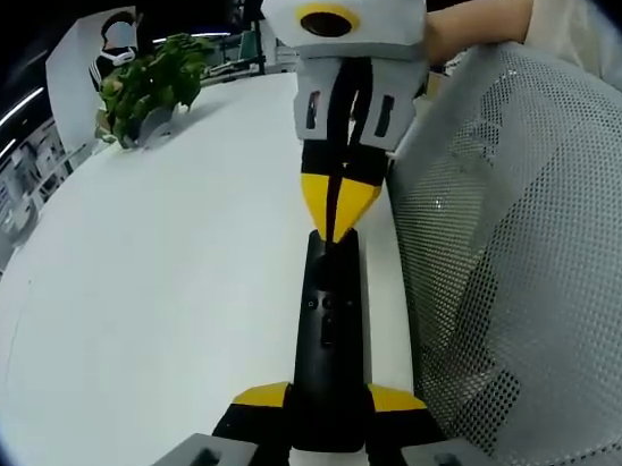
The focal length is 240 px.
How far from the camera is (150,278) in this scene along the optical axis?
7.09 inches

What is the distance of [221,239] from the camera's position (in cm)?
20.6

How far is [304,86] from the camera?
13.7 cm

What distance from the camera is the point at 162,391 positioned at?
0.11 metres

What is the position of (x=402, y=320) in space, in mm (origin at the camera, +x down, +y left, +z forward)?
(56, -59, 140)

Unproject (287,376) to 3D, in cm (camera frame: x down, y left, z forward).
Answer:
(8.3, 1.5, 12.1)

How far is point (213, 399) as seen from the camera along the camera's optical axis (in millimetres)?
110

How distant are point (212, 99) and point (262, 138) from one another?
641 millimetres

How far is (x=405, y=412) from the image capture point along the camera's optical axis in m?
0.07

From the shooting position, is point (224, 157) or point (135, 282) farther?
point (224, 157)

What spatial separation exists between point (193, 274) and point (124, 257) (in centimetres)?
11.0

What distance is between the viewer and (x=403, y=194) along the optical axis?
229 mm

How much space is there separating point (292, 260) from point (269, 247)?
2.4cm

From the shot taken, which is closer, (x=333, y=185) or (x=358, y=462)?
(x=358, y=462)

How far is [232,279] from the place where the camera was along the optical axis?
17.4 centimetres

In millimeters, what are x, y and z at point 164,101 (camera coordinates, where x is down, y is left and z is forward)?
(-330, 356, 434)

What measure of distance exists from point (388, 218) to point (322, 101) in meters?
0.12

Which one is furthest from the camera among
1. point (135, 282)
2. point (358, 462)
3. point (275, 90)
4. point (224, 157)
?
point (275, 90)

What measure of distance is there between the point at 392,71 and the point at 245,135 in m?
0.34

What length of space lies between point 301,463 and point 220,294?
5.00 inches

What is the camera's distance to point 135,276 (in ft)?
0.60

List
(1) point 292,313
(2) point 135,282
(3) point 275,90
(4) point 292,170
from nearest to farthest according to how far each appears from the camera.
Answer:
(1) point 292,313, (2) point 135,282, (4) point 292,170, (3) point 275,90
